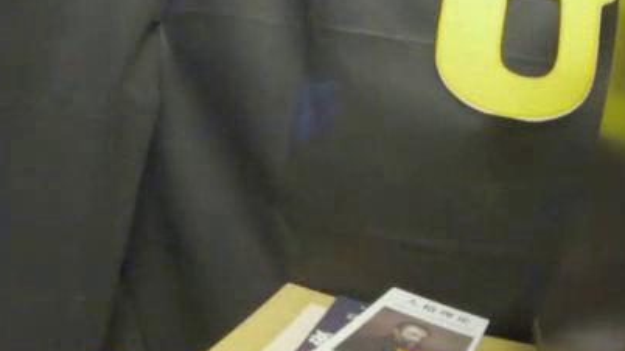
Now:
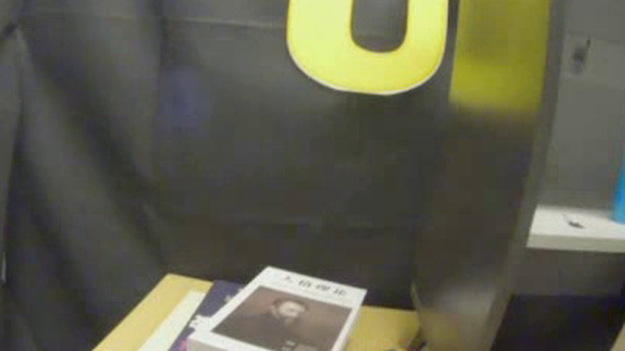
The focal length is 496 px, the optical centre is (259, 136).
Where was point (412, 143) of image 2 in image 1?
[555, 173]
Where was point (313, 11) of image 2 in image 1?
[463, 29]
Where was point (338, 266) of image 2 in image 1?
[465, 293]
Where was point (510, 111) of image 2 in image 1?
out of view
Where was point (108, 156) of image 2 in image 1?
[243, 160]
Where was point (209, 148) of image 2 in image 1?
[348, 161]
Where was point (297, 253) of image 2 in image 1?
[426, 276]
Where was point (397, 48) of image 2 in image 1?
[547, 74]
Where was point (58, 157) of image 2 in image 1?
[192, 158]
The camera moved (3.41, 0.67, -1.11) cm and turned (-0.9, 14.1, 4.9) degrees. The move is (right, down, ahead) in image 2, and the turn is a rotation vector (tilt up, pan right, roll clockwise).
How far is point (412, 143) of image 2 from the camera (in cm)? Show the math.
Match in image 1: (555, 173)
Lens distortion: too large to triangulate
Depth by eye ≈ 80.3 cm
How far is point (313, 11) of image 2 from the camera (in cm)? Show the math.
Match in image 1: (463, 29)
Lens distortion: too large to triangulate
Depth by eye ≈ 81.1 cm
